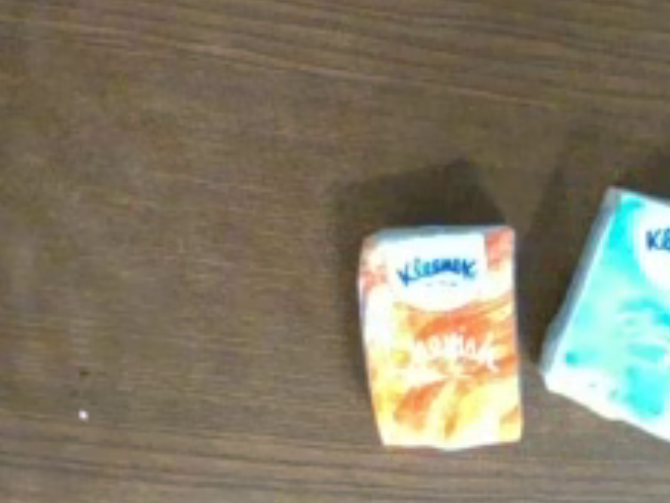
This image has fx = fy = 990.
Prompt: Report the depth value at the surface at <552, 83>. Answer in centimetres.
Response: 36.3 cm

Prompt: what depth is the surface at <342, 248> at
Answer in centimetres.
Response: 37.3 cm

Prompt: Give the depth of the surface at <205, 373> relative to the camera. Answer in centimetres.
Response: 38.0 cm

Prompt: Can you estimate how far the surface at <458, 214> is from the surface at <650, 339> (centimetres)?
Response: 8.3 cm

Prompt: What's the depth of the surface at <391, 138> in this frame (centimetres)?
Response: 36.9 cm

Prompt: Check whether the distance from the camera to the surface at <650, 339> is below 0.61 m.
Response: yes

